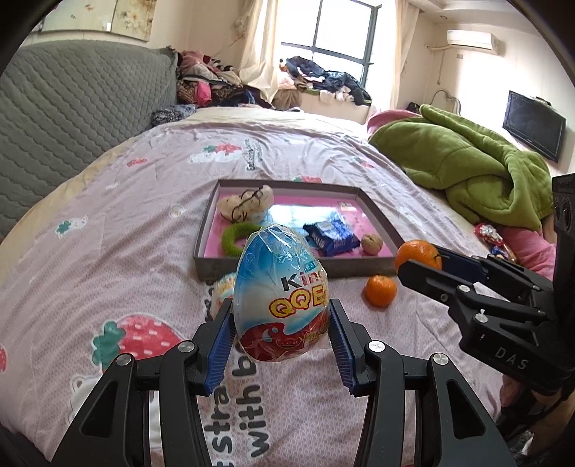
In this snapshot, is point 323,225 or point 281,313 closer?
point 281,313

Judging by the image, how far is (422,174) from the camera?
63.7 cm

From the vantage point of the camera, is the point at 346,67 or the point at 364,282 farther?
the point at 346,67

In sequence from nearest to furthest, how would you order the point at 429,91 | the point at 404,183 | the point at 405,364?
the point at 405,364
the point at 404,183
the point at 429,91

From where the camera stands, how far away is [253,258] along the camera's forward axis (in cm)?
9.9

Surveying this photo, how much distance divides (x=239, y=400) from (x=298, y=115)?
160.9cm

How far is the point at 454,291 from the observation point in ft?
0.33

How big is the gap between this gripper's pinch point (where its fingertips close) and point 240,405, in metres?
0.11

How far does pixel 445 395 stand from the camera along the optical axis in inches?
1.74

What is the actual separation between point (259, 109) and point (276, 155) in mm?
1143

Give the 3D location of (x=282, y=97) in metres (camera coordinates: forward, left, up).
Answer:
(2.247, 0.021, 1.799)

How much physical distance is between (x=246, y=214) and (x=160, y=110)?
125.1 cm

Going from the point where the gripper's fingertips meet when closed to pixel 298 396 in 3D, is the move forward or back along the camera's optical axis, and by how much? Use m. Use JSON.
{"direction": "forward", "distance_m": 0.037}

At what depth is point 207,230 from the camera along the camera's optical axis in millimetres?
317

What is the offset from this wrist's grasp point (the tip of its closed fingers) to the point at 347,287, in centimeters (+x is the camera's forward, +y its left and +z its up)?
(14.3, -8.2, -1.8)

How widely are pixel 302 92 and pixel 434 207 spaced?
259.1cm

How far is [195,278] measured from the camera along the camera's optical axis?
0.847 ft

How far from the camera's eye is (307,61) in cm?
234.8

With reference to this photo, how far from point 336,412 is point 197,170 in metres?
0.54

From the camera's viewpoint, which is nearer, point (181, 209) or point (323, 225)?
point (323, 225)

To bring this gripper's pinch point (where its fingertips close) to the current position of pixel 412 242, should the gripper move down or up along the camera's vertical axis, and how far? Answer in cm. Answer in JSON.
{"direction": "up", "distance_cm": 3.8}

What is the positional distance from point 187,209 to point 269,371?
30.1 centimetres

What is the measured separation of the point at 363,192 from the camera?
17.43 inches

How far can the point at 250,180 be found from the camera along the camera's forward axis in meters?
0.42

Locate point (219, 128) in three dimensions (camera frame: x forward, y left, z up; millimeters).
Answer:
(802, 269, 491)

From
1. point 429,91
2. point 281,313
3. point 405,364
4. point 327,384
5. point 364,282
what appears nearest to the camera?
point 405,364

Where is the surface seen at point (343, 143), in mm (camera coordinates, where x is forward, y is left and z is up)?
(819, -245, 424)
